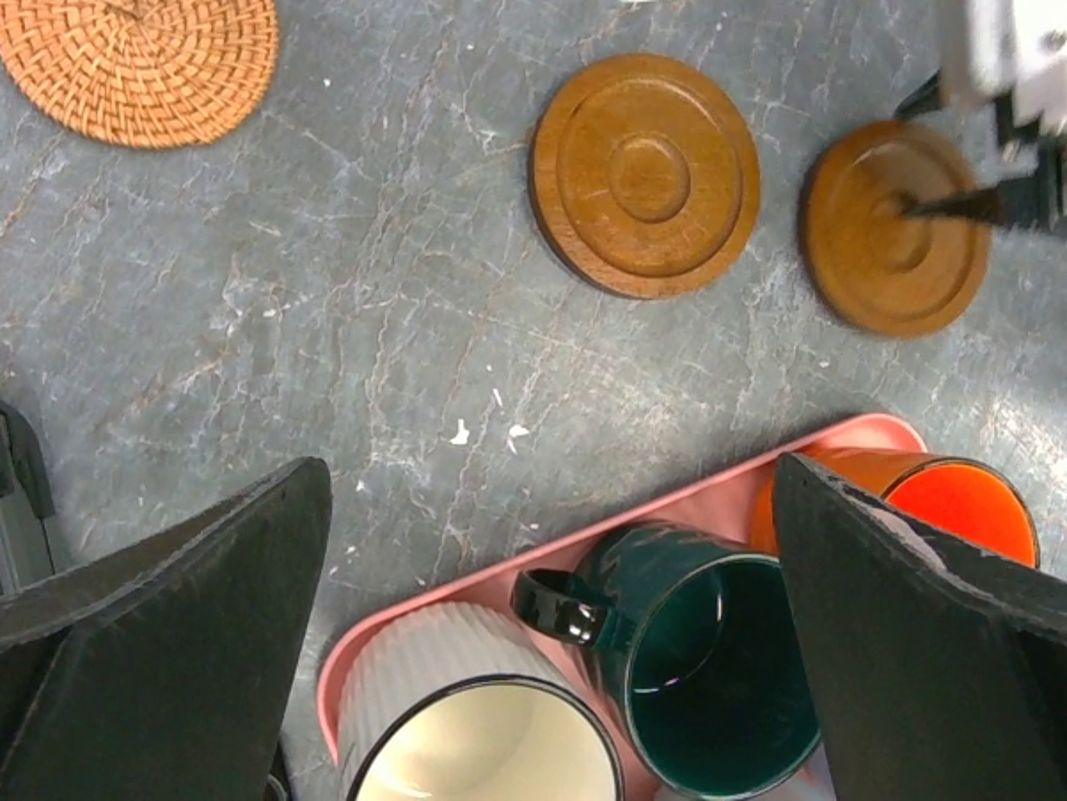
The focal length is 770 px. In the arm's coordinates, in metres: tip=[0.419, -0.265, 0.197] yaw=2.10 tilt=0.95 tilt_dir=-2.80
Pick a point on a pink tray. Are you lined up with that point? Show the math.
Pink tray: pixel (709, 507)
Going straight down, the gripper lands at: (444, 440)
Gap right in the image ≈ 0.123 m
Gap up in the image ≈ -0.034 m
Image right, in the arm's axes = (cos(yaw), sin(yaw)) = (cos(2.10), sin(2.10)) = (-0.505, 0.863)
Image up, in the arm's axes = (-sin(yaw), cos(yaw)) = (-0.863, -0.505)
Move = gap right × image right + gap up × image up = 0.123 × (-0.505, 0.863) + (-0.034) × (-0.863, -0.505) = (-0.033, 0.123) m
Target = tip + move = (0.419, -0.265) + (-0.033, 0.123) = (0.386, -0.142) m
Length of the move = √((-0.033)² + 0.123²) = 0.127 m
Lined up (within 0.02 m)? 0.127 ≥ 0.02, so no
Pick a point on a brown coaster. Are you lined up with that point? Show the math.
Brown coaster: pixel (647, 160)
Going straight down, the gripper lands at: (444, 440)
Gap right in the image ≈ 0.092 m
Gap up in the image ≈ 0.125 m
Image right, in the arm's axes = (cos(yaw), sin(yaw)) = (cos(2.10), sin(2.10)) = (-0.505, 0.863)
Image up, in the arm's axes = (-sin(yaw), cos(yaw)) = (-0.863, -0.505)
Move = gap right × image right + gap up × image up = 0.092 × (-0.505, 0.863) + 0.125 × (-0.863, -0.505) = (-0.154, 0.016) m
Target = tip + move = (0.419, -0.265) + (-0.154, 0.016) = (0.265, -0.249) m
Length of the move = √((-0.154)² + 0.016²) = 0.155 m
Lined up (within 0.02 m)? 0.155 ≥ 0.02, so no
